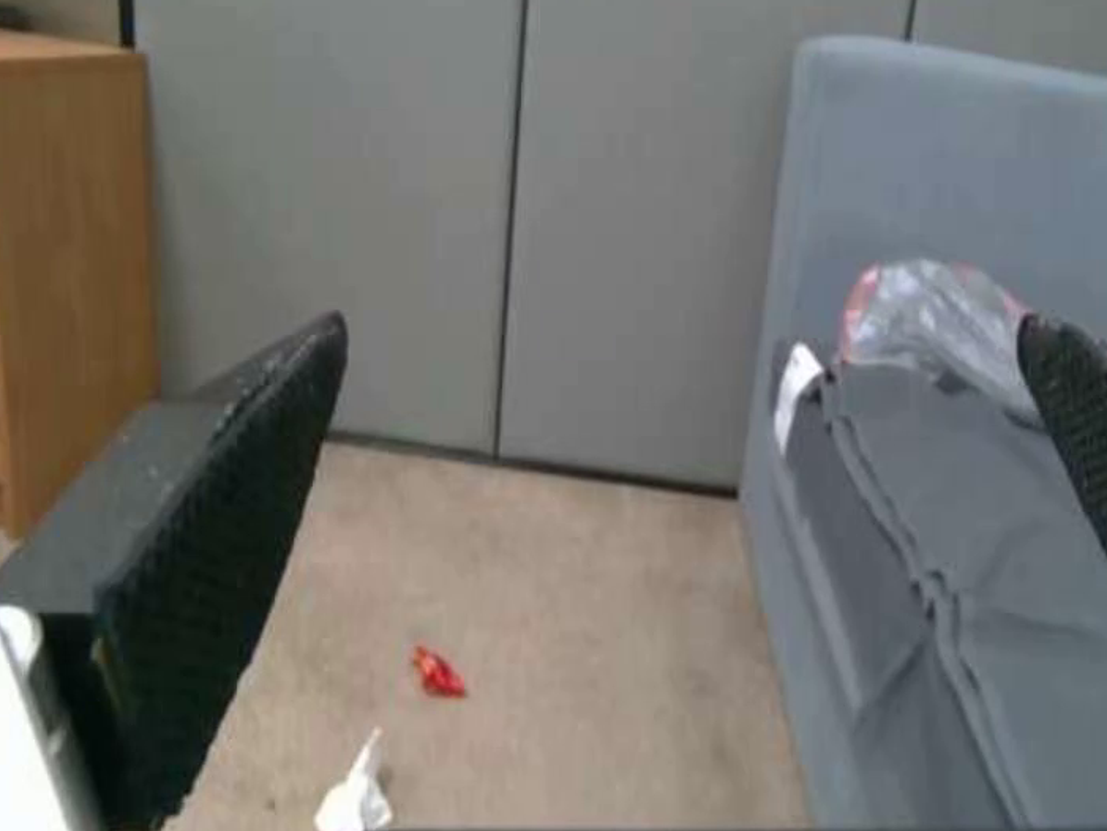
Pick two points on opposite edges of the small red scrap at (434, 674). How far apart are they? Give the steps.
Real size ≈ 6.5 cm
Opposite edges: (414, 655), (457, 697)
Size in pixels = sqrt((457 - 414)^2 + (697 - 655)^2) = 60 px
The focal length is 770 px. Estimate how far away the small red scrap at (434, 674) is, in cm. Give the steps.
Depth = focal length * real size / size in pixels = 770 * 6.5 / 60 = 83.4 cm
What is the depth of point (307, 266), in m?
1.258
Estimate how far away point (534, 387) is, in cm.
131.7
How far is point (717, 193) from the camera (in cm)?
122.5
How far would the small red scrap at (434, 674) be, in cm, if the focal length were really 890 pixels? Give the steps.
Depth = focal length * real size / size in pixels = 890 * 6.5 / 60 = 96.4 cm
